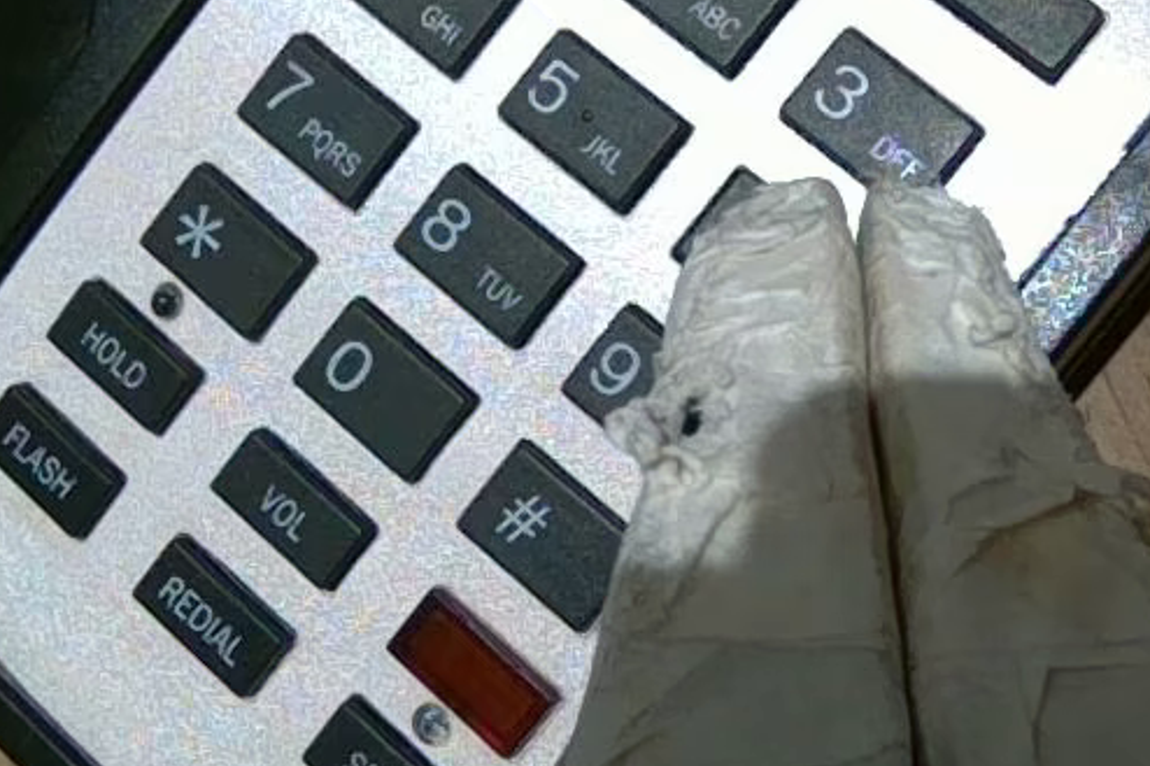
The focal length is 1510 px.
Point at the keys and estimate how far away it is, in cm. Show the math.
Location: (599, 117)
Edges: (528, 68), (657, 172)
Span in the image = √((657 − 528)² + (172 − 68)²) = 166 px
Actual span ≈ 1.5 cm
Distance from the camera = focal length × actual span ÷ span in the image = 1510 × 1.5 ÷ 166 = 13.6 cm
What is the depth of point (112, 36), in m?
0.14
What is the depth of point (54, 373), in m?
0.14
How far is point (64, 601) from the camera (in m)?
0.14
